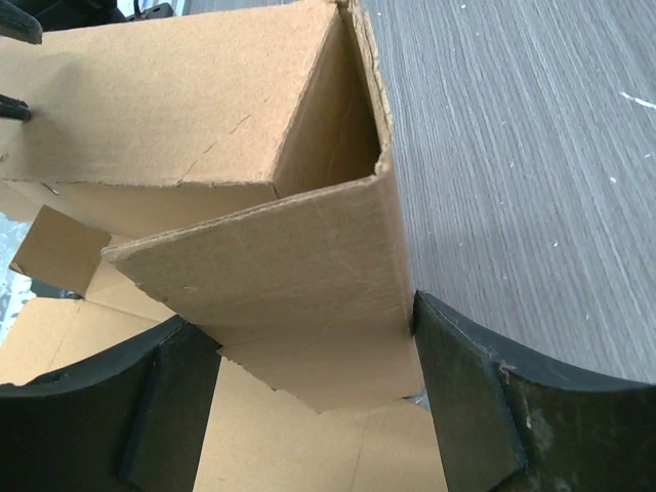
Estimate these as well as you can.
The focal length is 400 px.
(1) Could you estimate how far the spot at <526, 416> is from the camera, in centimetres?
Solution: About 6.7 cm.
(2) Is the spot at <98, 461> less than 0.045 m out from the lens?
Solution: No.
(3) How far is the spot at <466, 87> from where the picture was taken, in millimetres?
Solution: About 298 mm.
